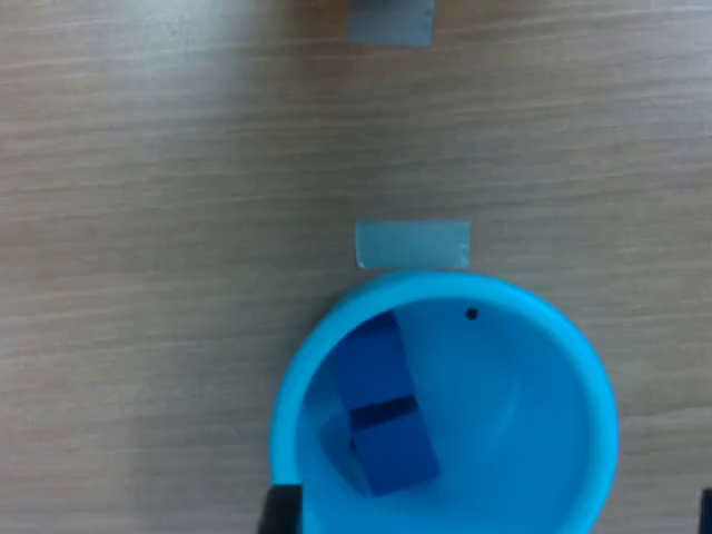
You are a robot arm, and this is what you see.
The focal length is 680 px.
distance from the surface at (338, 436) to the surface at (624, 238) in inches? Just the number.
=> 5.3
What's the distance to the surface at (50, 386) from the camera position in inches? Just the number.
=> 10.3
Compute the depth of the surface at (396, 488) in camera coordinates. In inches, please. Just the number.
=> 9.5
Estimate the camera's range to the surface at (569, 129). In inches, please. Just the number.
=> 10.2
